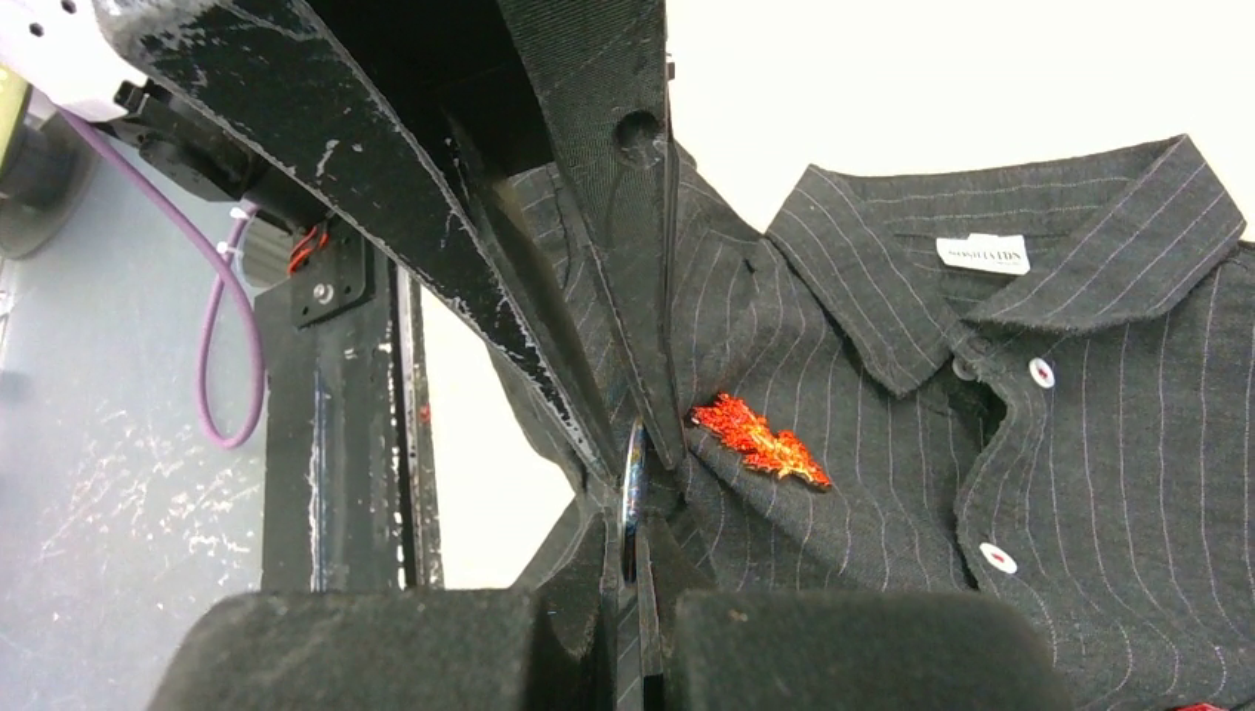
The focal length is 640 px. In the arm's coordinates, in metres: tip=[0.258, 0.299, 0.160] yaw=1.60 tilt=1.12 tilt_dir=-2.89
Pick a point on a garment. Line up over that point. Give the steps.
Garment: at (1044, 482)
Spot straight below the gripper: (776, 550)
Error right in the picture ≈ 0.102 m
Error up in the picture ≈ 0.019 m
Picture right, in the arm's axes = (cos(yaw), sin(yaw)) = (cos(1.60), sin(1.60)) = (-0.029, 1.000)
Picture up, in the arm's axes = (-sin(yaw), cos(yaw)) = (-1.000, -0.029)
Move = error right * picture right + error up * picture up = 0.102 * (-0.029, 1.000) + 0.019 * (-1.000, -0.029) = (-0.022, 0.101) m
Goal = tip + move = (0.258, 0.299) + (-0.022, 0.101) = (0.236, 0.400) m
Length of the move = sqrt((-0.022)^2 + 0.101^2) = 0.103 m
Lined up to begin with (within 0.02 m)? 0.103 >= 0.02, so no
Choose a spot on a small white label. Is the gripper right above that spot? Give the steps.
Small white label: at (986, 252)
Spot straight below the gripper: (776, 550)
Error right in the picture ≈ 0.099 m
Error up in the picture ≈ 0.112 m
Picture right, in the arm's axes = (cos(yaw), sin(yaw)) = (cos(1.60), sin(1.60)) = (-0.029, 1.000)
Picture up, in the arm's axes = (-sin(yaw), cos(yaw)) = (-1.000, -0.029)
Move = error right * picture right + error up * picture up = 0.099 * (-0.029, 1.000) + 0.112 * (-1.000, -0.029) = (-0.115, 0.096) m
Goal = tip + move = (0.258, 0.299) + (-0.115, 0.096) = (0.143, 0.395) m
Length of the move = sqrt((-0.115)^2 + 0.096^2) = 0.150 m
Lined up (within 0.02 m)? 0.150 >= 0.02, so no
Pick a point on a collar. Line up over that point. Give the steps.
Collar: at (1138, 208)
Spot straight below the gripper: (776, 550)
Error right in the picture ≈ 0.149 m
Error up in the picture ≈ 0.113 m
Picture right, in the arm's axes = (cos(yaw), sin(yaw)) = (cos(1.60), sin(1.60)) = (-0.029, 1.000)
Picture up, in the arm's axes = (-sin(yaw), cos(yaw)) = (-1.000, -0.029)
Move = error right * picture right + error up * picture up = 0.149 * (-0.029, 1.000) + 0.113 * (-1.000, -0.029) = (-0.117, 0.146) m
Goal = tip + move = (0.258, 0.299) + (-0.117, 0.146) = (0.141, 0.445) m
Length of the move = sqrt((-0.117)^2 + 0.146^2) = 0.187 m
Lined up to begin with (within 0.02 m)? 0.187 >= 0.02, so no
